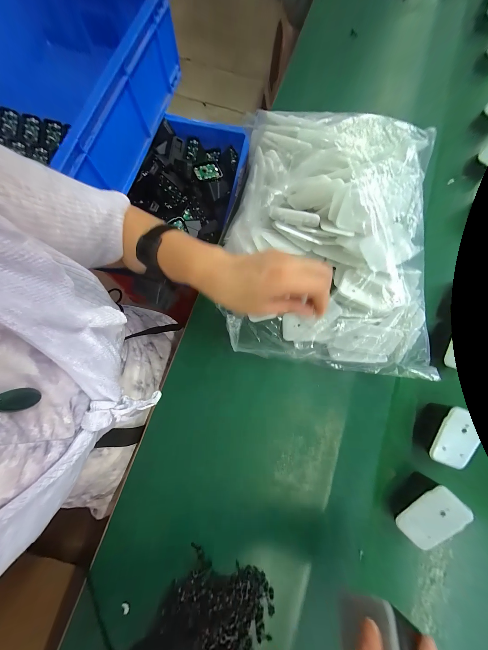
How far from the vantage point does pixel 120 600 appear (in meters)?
0.242

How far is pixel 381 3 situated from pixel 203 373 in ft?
2.621

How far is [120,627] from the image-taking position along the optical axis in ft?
0.743

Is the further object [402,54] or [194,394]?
[402,54]

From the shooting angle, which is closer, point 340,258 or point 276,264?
point 276,264

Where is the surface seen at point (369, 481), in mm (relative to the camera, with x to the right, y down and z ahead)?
(165, 207, 272)

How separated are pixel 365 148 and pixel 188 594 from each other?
54.8 centimetres

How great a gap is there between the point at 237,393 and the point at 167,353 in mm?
169

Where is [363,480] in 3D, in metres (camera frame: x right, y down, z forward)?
(0.160, 0.208, 0.276)

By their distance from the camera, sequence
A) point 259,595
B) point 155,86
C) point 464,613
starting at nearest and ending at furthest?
point 259,595, point 155,86, point 464,613

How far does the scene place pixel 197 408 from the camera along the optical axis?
42.2 cm

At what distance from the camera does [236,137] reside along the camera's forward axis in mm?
490

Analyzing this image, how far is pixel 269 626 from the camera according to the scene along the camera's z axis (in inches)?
9.17

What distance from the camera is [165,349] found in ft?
1.218

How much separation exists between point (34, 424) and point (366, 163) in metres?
0.409

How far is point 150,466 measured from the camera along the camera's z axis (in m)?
0.356

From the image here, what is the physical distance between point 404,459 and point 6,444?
1.324 ft

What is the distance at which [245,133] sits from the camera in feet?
1.543

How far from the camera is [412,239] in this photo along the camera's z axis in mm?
250

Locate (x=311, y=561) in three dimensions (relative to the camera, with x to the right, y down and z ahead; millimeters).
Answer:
(90, 319, 278)

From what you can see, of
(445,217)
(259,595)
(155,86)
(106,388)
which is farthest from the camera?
(155,86)

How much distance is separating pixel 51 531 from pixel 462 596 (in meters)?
1.049

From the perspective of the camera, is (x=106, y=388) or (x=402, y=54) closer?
(x=106, y=388)
